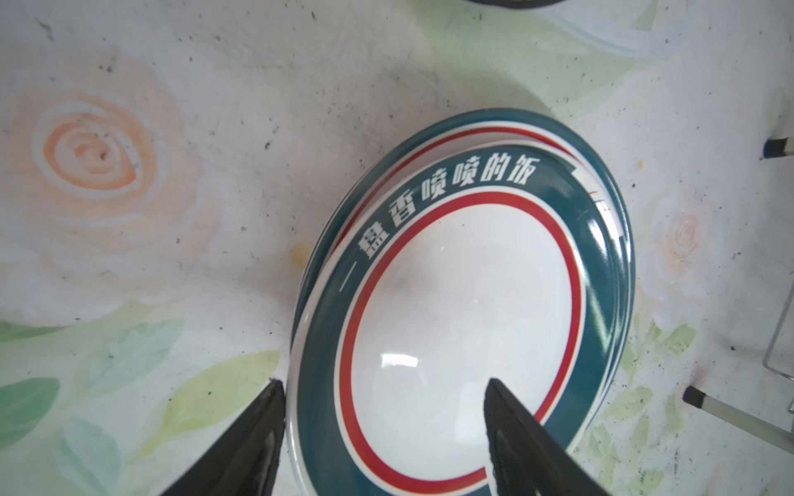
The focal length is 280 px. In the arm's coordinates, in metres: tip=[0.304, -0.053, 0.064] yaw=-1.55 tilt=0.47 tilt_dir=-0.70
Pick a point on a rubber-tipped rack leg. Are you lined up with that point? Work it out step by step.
Rubber-tipped rack leg: at (696, 394)
Where the gripper would land: (364, 357)
Gap right in the image ≈ 0.335 m
Gap up in the image ≈ -0.109 m
Image right, in the arm's axes = (cos(yaw), sin(yaw)) = (cos(-1.55), sin(-1.55)) = (0.021, -1.000)
Image up, in the arm's axes = (-sin(yaw), cos(yaw)) = (1.000, 0.021)
Move = gap right · image right + gap up · image up = 0.335 · (0.021, -1.000) + (-0.109) · (1.000, 0.021) = (-0.102, -0.337) m
New position = tip + move = (0.304, -0.053) + (-0.102, -0.337) = (0.202, -0.390) m
Length of the move = √((-0.102)² + (-0.337)²) = 0.352 m
Lined up (within 0.02 m)? 0.352 ≥ 0.02, so no
